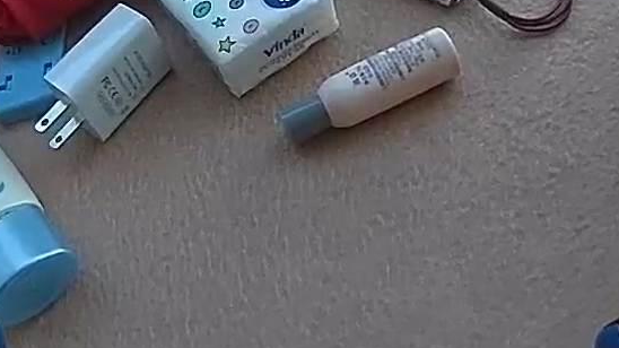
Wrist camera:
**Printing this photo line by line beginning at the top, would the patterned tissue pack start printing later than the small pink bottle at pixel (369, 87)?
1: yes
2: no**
2

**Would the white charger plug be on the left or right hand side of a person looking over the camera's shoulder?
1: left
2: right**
1

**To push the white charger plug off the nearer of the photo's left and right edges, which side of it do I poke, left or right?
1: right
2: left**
1

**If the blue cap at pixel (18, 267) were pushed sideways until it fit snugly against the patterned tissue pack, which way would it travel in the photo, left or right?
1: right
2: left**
1

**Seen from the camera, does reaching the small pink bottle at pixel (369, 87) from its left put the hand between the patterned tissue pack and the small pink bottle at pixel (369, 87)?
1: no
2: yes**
2

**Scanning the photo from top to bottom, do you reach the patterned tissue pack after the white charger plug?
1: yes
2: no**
2

